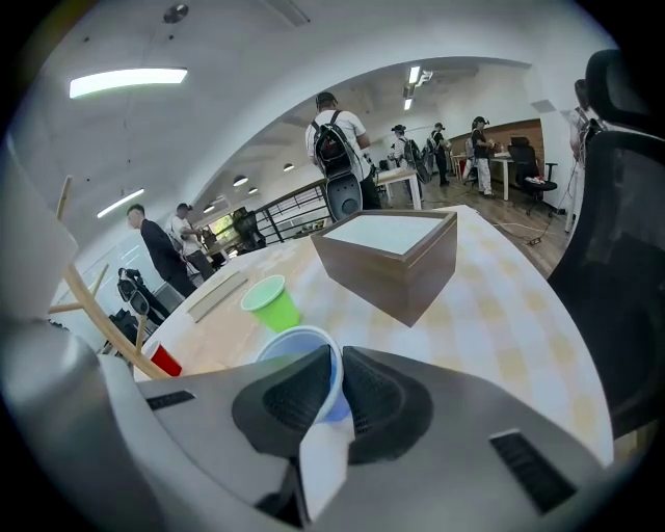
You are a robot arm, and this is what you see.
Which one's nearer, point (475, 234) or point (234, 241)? point (475, 234)
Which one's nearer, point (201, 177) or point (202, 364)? point (202, 364)
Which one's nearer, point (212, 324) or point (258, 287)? point (258, 287)
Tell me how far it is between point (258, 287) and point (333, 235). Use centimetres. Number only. 14.3
